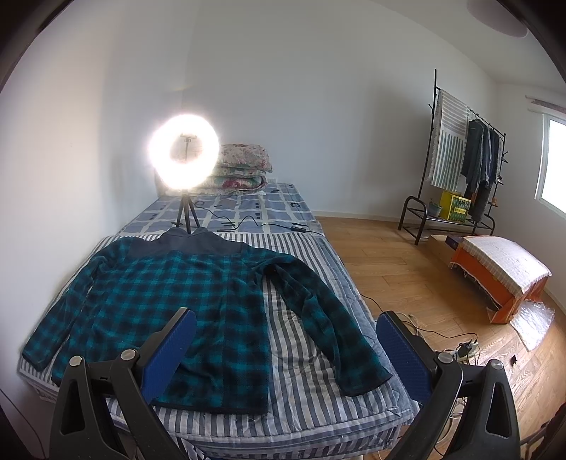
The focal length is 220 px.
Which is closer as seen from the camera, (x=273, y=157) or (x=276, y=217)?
(x=276, y=217)

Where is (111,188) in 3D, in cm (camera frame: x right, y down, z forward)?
(-80.5, -25.7, 73.7)

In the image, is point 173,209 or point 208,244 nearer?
point 208,244

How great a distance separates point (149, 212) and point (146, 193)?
0.486ft

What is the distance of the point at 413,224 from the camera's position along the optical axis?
6.782ft

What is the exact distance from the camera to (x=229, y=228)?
91.8 cm

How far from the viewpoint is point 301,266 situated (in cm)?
58.0

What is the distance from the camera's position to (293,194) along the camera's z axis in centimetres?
150.9

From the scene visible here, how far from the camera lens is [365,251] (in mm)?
1503

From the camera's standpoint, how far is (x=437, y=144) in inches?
59.12

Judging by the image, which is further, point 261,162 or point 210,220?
point 261,162

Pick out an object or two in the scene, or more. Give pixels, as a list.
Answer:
- glaring ring light (184, 151)

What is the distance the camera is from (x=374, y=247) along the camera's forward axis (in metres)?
1.562

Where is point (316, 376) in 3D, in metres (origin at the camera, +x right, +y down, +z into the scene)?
(0.057, 0.245, 0.340)

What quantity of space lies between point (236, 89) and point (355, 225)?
1.602 meters

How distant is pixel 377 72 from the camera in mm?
1392

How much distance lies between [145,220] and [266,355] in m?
0.931

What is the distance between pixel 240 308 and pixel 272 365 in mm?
157
